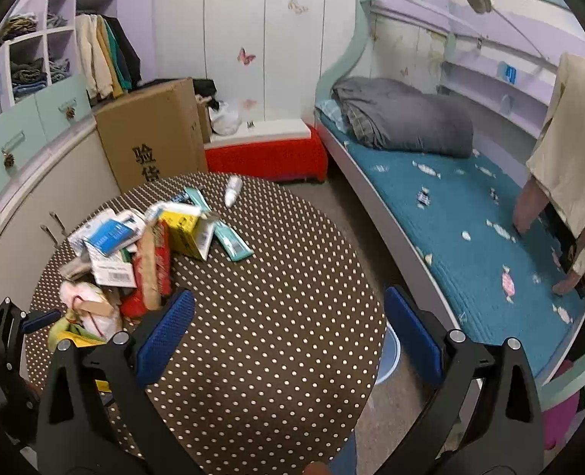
> Can you tell how far the cardboard box seen at (151, 132) is from the camera, in inches?
32.4 inches
> Can you tell how far the teal sheet seen at (459, 223) is from the camera, in inches?
29.8 inches
> Can you tell how far the yellow box seen at (185, 227) is from the camera, in inches?
10.2 inches
> Can you tell how far the teal tube seen at (227, 235) is from the camera, in inches?
12.3 inches
> Can you tell how far the red stool seen at (265, 155) is from the camera, in inches?
55.3 inches
> Can you tell how far the round brown polka-dot table seen at (273, 330) is from the camera, in inches?
9.3 inches
> Compared with the pale blue tub seen at (389, 356), is the small white bottle seen at (233, 189) farther from the camera? Reply YES or NO.
NO
